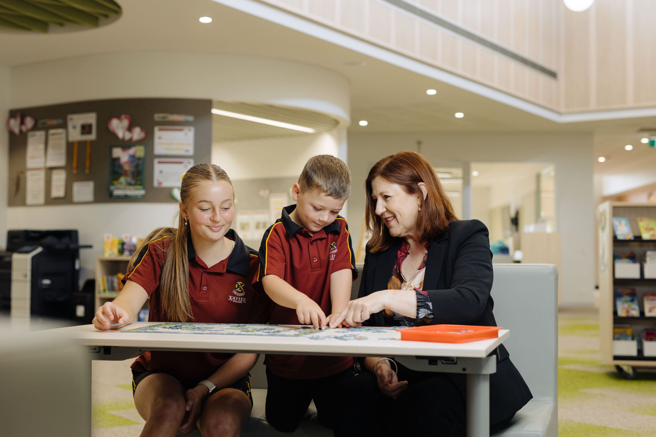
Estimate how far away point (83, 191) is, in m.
6.270
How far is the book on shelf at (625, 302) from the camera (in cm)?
439.1
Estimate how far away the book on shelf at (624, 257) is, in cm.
443.8
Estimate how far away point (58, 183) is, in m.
6.426
